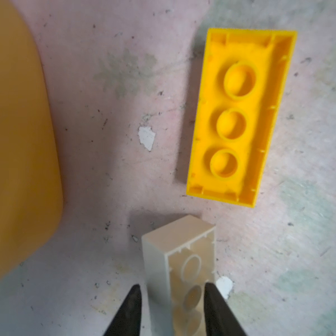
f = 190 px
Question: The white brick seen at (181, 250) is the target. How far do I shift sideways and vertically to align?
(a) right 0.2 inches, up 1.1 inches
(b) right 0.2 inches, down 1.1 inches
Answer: a

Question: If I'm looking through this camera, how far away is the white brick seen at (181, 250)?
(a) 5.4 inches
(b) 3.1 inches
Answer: b

